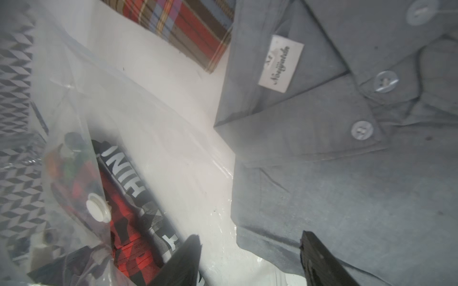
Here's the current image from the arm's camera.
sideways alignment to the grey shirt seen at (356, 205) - Right 3.6 inches.
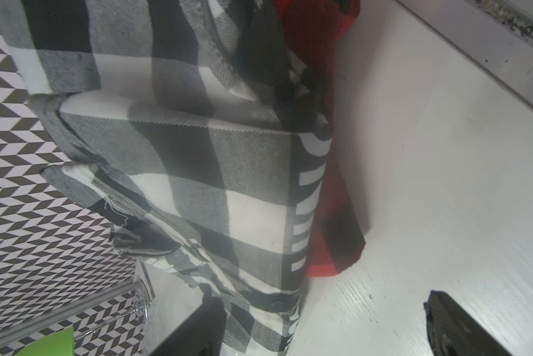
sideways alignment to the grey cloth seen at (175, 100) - Left 2.6 inches.
